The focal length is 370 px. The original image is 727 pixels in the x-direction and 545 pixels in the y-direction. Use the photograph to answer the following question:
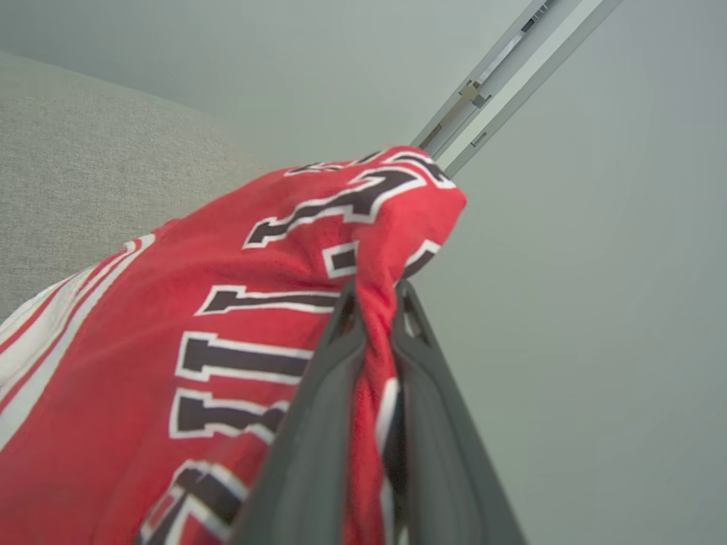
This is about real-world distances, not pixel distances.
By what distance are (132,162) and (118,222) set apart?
2.70 inches

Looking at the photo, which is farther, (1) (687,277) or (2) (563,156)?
(2) (563,156)

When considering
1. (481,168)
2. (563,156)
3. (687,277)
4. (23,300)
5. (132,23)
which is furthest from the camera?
(481,168)

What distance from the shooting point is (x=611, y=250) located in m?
0.54

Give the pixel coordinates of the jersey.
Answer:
(125,340)

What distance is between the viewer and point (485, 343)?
26.32 inches

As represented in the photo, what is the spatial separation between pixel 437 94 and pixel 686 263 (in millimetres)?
566

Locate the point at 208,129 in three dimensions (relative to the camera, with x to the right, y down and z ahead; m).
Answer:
(-0.159, -0.147, 0.388)

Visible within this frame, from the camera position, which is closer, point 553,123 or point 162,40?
point 162,40

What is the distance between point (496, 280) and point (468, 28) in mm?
492

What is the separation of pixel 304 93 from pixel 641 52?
568 millimetres

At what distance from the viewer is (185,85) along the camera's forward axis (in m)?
0.62

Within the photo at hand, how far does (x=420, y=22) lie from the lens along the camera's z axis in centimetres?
66.8

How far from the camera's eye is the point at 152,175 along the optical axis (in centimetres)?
30.1

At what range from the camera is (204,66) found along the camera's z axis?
1.990ft

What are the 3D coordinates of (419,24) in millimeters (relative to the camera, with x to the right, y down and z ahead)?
(101, -454, 669)

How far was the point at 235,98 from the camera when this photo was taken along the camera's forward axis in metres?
0.66

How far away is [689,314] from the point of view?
449mm
